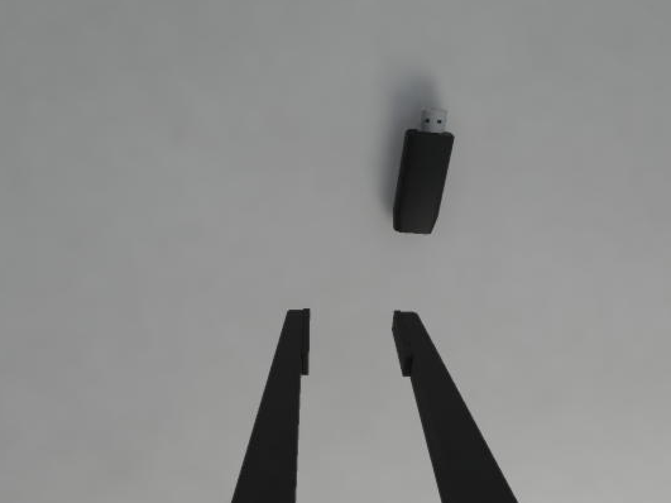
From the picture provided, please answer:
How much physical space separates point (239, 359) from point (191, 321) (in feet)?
0.082

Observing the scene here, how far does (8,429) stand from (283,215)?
0.156 m

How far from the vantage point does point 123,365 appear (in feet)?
0.612

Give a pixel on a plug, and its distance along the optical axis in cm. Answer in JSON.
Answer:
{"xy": [422, 173], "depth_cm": 14.8}

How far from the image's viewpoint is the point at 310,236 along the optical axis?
0.539 ft

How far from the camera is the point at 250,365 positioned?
7.46 inches

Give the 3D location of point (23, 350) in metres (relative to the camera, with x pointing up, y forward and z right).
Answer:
(-0.039, 0.181, -0.122)

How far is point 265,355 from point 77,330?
0.238 feet

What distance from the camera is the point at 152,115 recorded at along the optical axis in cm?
14.2

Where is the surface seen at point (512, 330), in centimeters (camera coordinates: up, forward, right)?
(-3.1, 18.7, 6.9)

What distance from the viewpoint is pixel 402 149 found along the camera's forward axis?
0.151 meters

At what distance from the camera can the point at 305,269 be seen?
170 mm

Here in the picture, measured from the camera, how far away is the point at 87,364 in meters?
0.185

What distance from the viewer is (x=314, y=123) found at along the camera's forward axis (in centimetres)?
14.6
